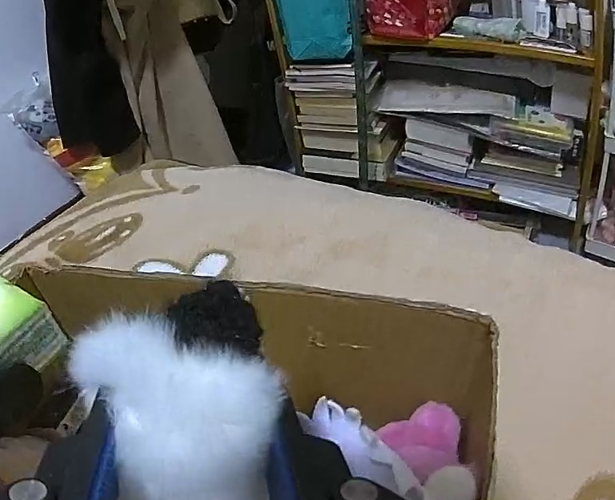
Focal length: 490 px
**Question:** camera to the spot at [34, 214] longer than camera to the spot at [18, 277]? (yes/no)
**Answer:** Yes.

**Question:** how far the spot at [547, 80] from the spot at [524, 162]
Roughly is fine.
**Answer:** 7 inches.

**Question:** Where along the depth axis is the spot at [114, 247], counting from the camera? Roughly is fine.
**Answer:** 18 inches.

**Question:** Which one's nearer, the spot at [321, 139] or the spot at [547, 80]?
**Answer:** The spot at [547, 80].

